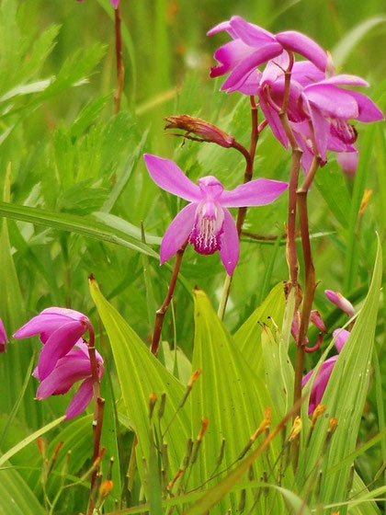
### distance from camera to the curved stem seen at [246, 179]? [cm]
53.7 centimeters

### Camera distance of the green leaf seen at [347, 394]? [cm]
51.6 centimeters

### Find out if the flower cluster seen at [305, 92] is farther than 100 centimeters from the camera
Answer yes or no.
no

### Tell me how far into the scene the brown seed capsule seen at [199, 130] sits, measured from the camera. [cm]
51.1 centimeters

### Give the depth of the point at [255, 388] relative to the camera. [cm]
50.2 centimeters

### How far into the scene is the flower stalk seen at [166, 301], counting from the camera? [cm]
51.6 centimeters

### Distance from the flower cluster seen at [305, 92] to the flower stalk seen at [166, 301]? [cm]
9.1 centimeters

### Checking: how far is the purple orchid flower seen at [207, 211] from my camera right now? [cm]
52.5 centimeters

